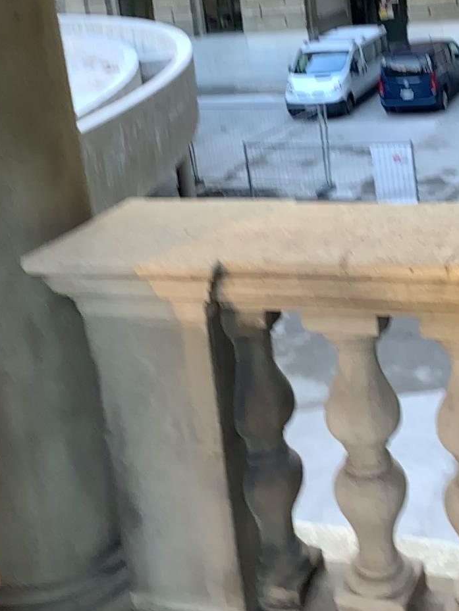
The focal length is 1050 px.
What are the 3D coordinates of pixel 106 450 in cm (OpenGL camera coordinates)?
(-25, -30, -225)

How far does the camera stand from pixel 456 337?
179cm

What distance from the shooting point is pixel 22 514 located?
2.29m

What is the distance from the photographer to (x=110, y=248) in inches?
78.0

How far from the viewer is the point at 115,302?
1987 mm

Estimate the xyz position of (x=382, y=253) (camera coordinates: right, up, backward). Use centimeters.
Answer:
(26, 9, -177)

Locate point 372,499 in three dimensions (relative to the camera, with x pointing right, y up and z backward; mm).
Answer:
(275, -372, -2034)

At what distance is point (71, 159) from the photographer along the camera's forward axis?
2168 mm

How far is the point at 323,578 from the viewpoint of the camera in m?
2.20

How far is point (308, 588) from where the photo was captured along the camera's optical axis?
2.20 m

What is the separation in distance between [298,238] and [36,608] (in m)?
1.05

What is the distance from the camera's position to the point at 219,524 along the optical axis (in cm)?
212

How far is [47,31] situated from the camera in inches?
81.7
